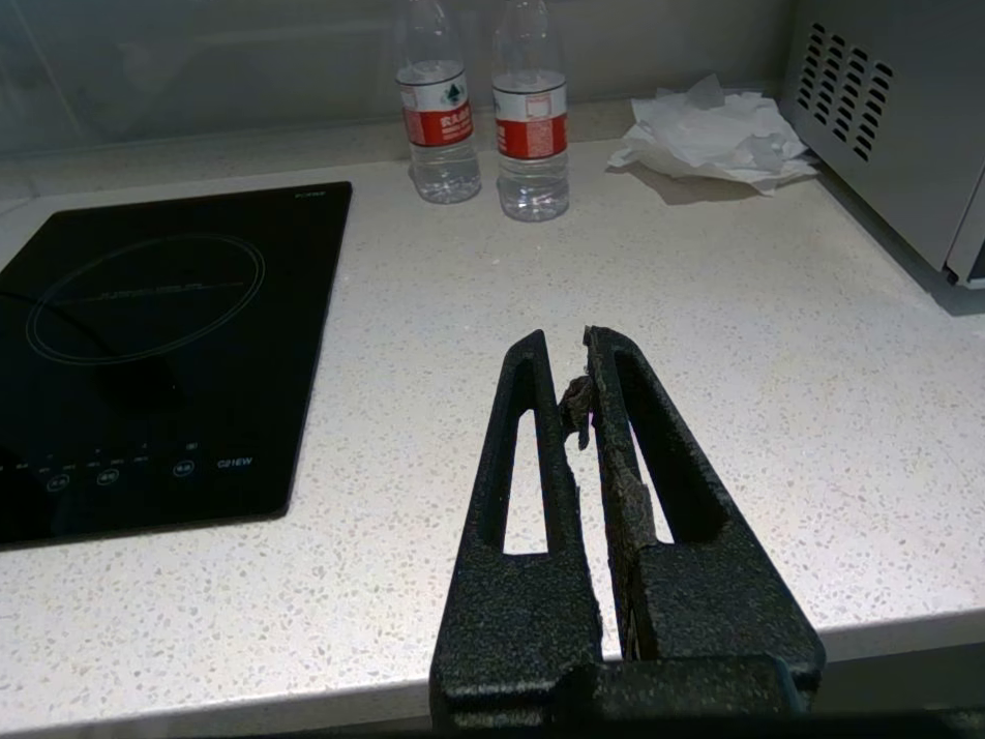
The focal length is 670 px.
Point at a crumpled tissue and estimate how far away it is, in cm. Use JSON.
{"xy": [712, 134], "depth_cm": 66.2}
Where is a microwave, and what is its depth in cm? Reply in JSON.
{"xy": [906, 109], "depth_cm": 49.7}
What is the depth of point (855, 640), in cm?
32.5
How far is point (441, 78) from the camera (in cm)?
58.3
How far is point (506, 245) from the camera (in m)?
0.590
